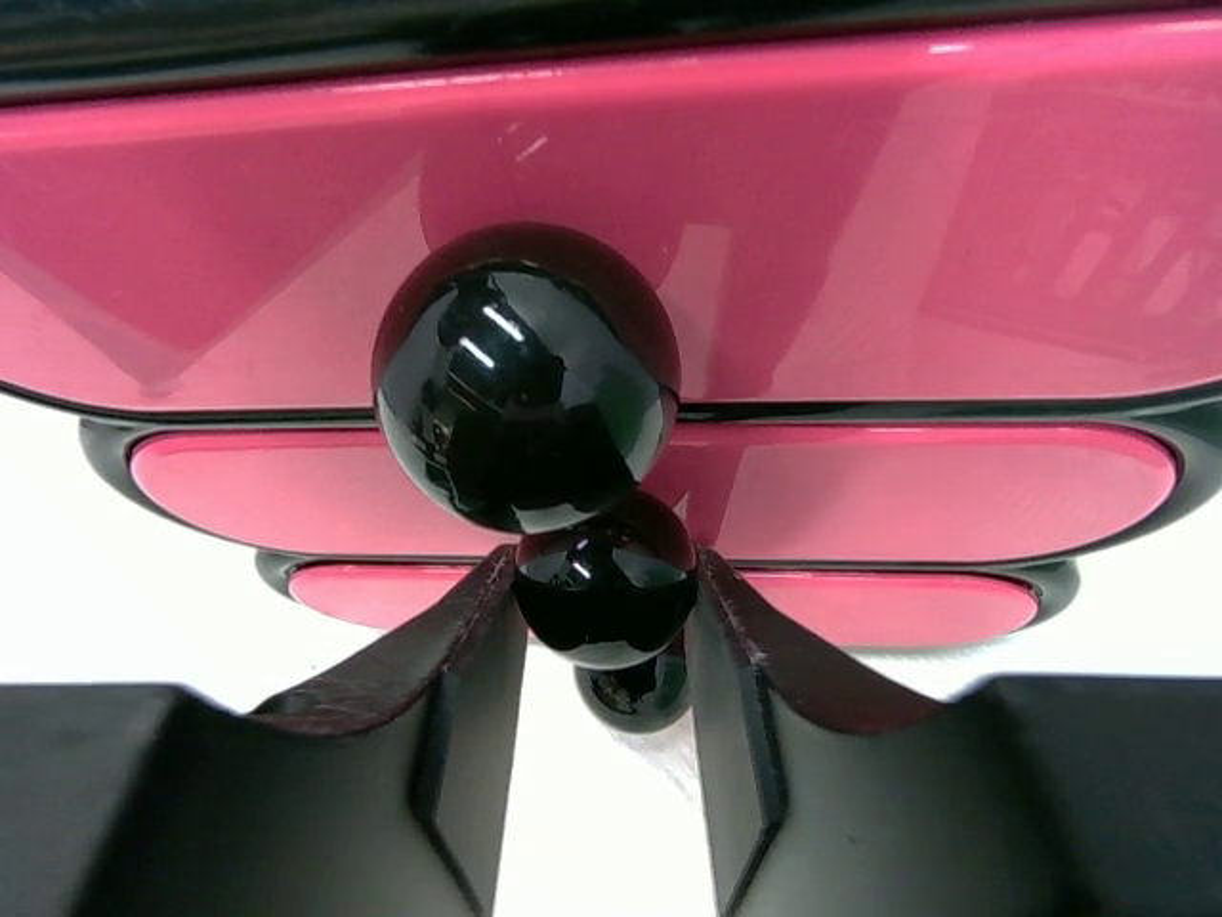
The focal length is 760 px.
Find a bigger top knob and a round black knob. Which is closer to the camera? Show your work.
Bigger top knob: at (527, 354), depth ≈ 7.0 cm
Round black knob: at (604, 587), depth ≈ 11.3 cm
Compare the depths: 7.0 < 11.3
Closer to the camera: bigger top knob
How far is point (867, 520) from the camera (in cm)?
12.8
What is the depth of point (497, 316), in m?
0.07
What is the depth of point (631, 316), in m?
0.07
